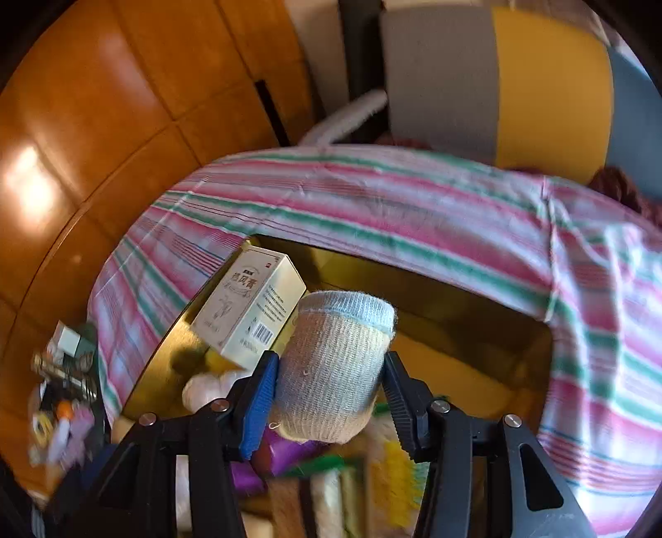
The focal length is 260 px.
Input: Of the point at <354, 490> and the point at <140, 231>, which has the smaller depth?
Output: the point at <354, 490>
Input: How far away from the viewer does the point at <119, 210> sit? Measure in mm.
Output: around 534 millimetres
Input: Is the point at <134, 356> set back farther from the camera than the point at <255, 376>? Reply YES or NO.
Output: YES
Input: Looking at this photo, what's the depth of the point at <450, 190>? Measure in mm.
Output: around 267 millimetres
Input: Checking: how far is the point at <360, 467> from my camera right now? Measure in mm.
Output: around 125 millimetres
